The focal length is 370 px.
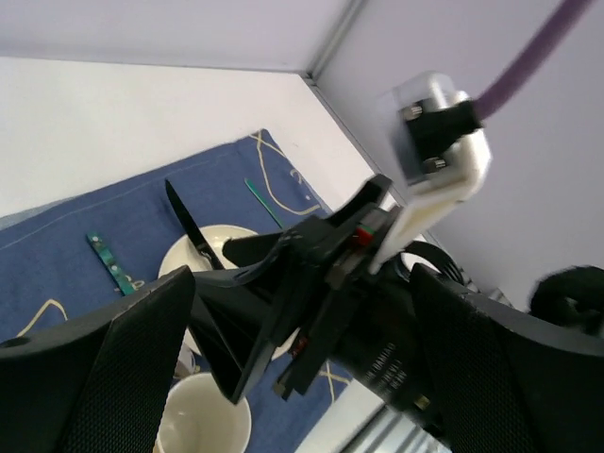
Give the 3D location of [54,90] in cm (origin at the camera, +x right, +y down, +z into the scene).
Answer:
(-37.6, -20.9, 54.2)

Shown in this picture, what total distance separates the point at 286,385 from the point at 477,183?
0.393 ft

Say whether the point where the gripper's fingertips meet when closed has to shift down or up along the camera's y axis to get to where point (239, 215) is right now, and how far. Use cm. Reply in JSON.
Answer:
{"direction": "up", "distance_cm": 3.9}

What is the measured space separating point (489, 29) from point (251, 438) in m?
0.822

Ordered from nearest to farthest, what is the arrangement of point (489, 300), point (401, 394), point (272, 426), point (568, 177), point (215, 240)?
1. point (489, 300)
2. point (401, 394)
3. point (272, 426)
4. point (215, 240)
5. point (568, 177)

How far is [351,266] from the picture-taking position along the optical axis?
0.132m

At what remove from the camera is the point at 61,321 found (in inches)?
14.77

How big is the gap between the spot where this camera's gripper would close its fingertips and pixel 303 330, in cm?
2.6

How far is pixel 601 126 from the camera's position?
0.638m

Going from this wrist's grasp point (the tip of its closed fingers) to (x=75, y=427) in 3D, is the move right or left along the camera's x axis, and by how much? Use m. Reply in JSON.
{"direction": "left", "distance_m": 0.044}

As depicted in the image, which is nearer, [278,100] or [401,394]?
[401,394]

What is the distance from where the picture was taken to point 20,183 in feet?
1.444

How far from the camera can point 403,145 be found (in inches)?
4.92

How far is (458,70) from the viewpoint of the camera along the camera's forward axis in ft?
2.550

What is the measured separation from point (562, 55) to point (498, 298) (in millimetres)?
500

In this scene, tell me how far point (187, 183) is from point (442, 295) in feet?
1.649

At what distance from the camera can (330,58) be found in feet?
3.212

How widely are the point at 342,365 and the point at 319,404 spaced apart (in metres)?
0.339

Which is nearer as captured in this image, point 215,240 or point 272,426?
point 272,426

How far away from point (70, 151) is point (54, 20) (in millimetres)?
221

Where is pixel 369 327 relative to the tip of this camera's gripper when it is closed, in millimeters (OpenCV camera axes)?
(29, 23, 3)

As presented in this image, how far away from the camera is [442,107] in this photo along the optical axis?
11.6 centimetres

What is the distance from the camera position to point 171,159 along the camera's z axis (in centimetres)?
57.7

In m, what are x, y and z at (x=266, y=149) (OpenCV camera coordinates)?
(-0.072, -0.152, 0.698)

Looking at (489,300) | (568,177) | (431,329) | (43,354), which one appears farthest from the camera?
(568,177)

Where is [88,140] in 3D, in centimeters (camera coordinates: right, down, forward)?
(-31.1, -12.8, 52.1)
